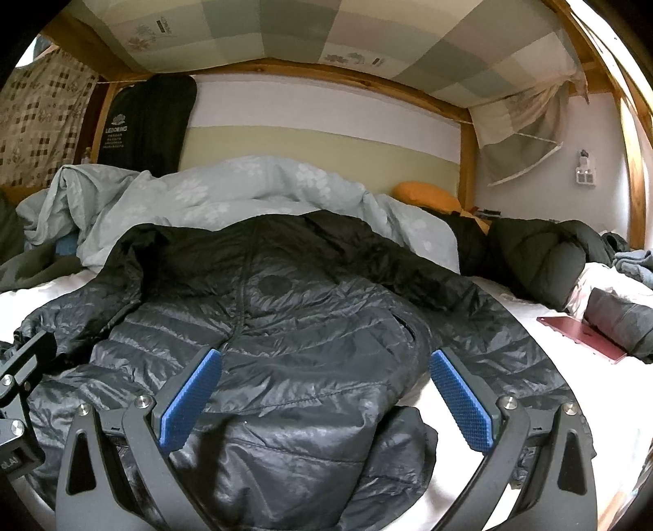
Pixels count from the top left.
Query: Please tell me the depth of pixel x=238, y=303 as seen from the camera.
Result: 32.4cm
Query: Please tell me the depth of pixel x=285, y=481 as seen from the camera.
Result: 8.7cm
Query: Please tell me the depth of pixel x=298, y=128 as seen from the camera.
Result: 102.1cm
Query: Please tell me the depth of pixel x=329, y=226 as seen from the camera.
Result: 46.9cm
